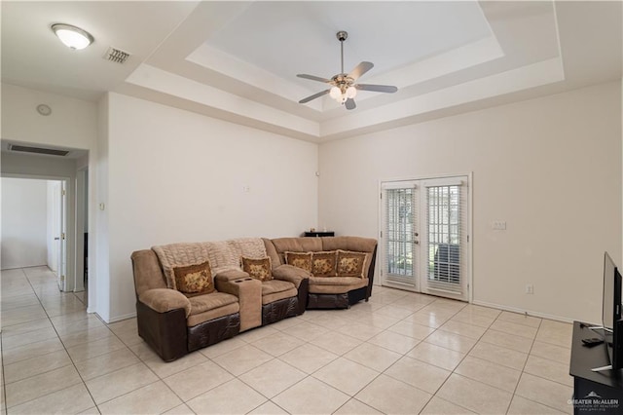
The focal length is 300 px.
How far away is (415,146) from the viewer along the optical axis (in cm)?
521

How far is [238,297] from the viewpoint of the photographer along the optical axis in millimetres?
3475

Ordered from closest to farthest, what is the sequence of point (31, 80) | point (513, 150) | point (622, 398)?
1. point (622, 398)
2. point (31, 80)
3. point (513, 150)

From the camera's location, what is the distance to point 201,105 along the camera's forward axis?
14.4 ft

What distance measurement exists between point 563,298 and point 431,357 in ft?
7.47

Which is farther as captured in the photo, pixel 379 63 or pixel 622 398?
pixel 379 63

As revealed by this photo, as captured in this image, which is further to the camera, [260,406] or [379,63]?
[379,63]

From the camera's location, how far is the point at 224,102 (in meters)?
4.56

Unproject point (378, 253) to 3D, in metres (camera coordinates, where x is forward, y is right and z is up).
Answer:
(5.77, 1.29, -0.90)

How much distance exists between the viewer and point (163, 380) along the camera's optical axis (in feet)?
8.34

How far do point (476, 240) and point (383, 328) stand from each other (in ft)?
6.97

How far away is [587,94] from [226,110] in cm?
482

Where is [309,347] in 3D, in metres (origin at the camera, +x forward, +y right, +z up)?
(3.16, -0.03, -1.48)

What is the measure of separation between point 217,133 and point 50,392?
3.75 meters

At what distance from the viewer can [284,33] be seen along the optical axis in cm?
345

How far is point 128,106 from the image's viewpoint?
3.98 m

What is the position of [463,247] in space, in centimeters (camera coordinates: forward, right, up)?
(469, 240, -64)

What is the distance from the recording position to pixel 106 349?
122 inches

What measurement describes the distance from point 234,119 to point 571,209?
16.4 feet

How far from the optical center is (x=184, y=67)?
149 inches

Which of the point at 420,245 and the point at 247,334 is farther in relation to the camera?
the point at 420,245

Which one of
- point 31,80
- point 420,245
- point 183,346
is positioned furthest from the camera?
point 420,245

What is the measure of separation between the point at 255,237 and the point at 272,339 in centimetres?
225
